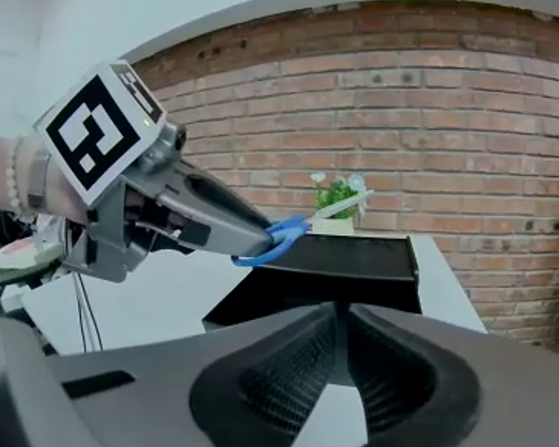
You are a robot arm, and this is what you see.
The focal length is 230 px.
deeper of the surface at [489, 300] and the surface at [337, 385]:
The surface at [489, 300].
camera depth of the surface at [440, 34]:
41.1 centimeters.
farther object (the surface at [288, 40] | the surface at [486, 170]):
The surface at [288, 40].
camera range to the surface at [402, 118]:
53.8 centimeters.
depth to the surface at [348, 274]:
31.8 centimeters.
